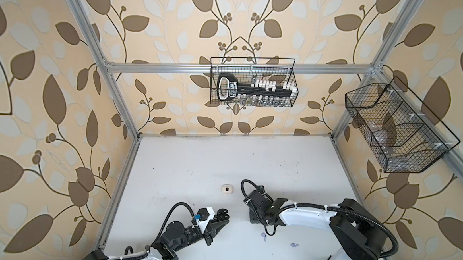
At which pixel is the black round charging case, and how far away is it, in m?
(221, 215), 0.736 m
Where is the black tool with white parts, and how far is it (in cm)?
(228, 89), 85.6 cm
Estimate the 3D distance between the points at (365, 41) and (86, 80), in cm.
114.6
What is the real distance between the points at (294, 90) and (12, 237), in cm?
101.2
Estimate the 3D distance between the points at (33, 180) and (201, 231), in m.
0.521
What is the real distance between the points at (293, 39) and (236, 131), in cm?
54.9
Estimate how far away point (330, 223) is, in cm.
47.6
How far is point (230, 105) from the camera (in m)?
1.118
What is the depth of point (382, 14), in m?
0.785
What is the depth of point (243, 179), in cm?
77.4
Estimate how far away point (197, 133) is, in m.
1.254
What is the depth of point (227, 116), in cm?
115.8
